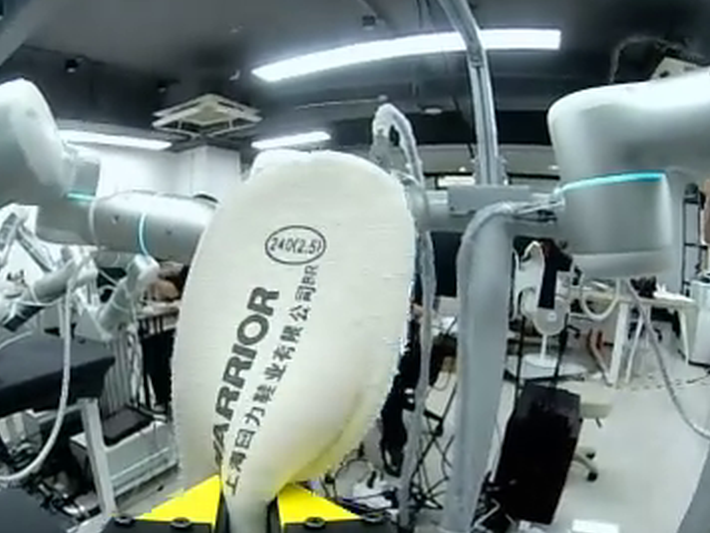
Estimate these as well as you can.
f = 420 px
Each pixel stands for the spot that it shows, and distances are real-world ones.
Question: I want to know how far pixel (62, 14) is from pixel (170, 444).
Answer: around 3.86 m

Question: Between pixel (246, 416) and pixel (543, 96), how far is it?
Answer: around 5.56 m

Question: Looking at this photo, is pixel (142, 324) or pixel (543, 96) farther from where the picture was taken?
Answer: pixel (543, 96)

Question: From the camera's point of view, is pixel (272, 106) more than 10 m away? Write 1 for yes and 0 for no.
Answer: 0

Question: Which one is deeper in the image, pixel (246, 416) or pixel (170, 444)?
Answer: pixel (170, 444)

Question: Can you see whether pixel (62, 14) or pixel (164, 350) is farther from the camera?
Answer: pixel (62, 14)

